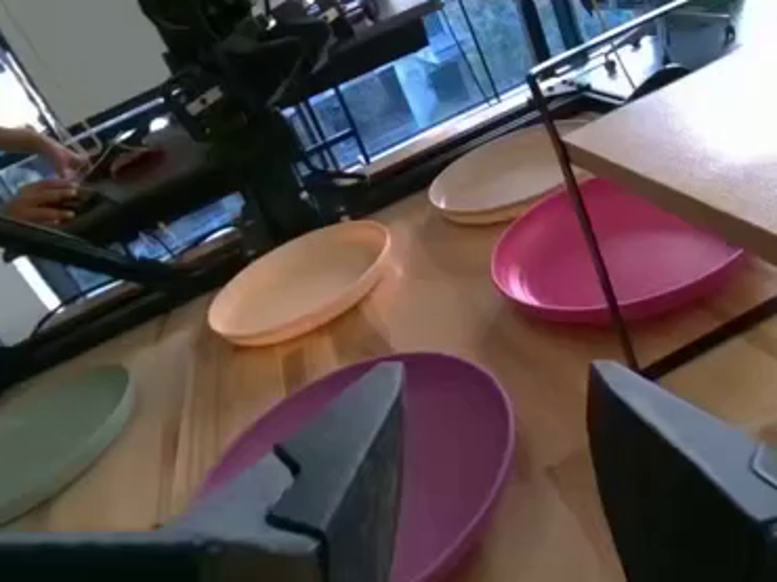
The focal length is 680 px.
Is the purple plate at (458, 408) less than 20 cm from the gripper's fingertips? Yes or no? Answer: no
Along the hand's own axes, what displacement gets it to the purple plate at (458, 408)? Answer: right: 0.2 cm, then down: 16.0 cm, then forward: 25.3 cm
